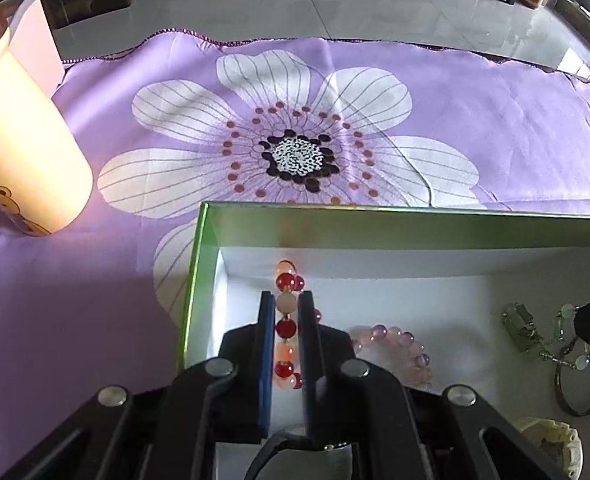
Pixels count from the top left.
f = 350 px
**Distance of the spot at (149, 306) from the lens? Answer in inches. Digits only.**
6.7

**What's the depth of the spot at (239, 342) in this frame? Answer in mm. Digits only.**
94

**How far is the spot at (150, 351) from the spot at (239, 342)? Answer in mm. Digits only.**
93

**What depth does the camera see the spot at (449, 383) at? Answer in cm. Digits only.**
16.2

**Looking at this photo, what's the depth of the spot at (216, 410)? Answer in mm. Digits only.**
72

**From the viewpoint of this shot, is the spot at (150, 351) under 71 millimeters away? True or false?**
false

